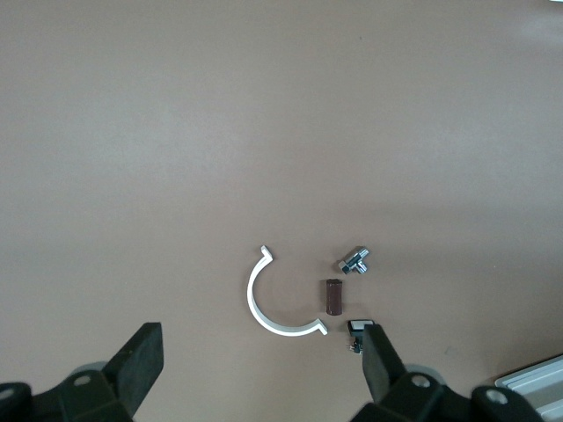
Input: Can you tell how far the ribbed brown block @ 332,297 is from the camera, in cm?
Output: 62.0 centimetres
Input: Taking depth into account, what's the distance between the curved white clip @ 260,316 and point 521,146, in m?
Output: 0.568 metres
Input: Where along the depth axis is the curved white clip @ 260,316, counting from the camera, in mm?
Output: 635 millimetres
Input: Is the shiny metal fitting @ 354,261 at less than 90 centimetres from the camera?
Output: yes
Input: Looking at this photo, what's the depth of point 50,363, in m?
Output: 0.655 metres
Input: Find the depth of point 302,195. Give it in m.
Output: 0.619 metres
